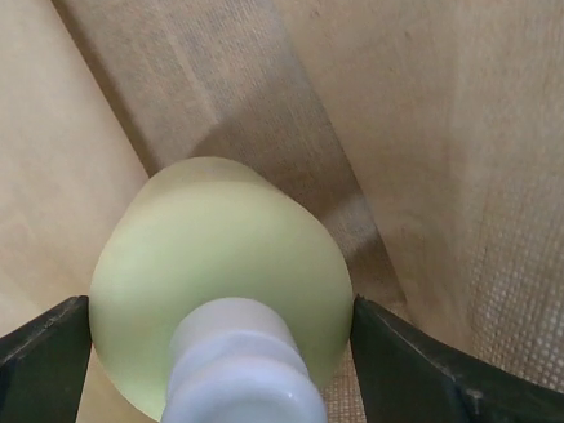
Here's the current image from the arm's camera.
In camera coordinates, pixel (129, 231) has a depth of 129 millimetres.
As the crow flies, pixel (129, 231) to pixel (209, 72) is 181 millimetres.
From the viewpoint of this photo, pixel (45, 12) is 272 millimetres away.
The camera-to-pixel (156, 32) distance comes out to 286 millimetres.
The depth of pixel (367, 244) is 309 millimetres.
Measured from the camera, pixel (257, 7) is 280 millimetres away.
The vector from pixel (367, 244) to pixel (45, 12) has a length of 224 millimetres.
